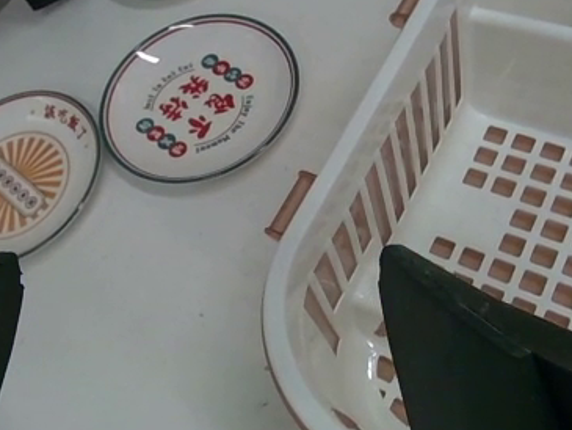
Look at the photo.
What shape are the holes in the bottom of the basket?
The holes in the bottom of the basket are roughly square.
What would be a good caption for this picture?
A robot gripper hovers by a plastic basket and two decorated plates on a white table.
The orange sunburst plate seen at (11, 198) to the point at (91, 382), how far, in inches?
Roughly 8.3 inches
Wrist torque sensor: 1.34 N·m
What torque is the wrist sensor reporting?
1.34 N·m
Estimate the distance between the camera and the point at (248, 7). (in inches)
Roughly 25.5 inches
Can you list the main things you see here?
Two plates, a plastic basket, dark gripper fingers, a white tabletop
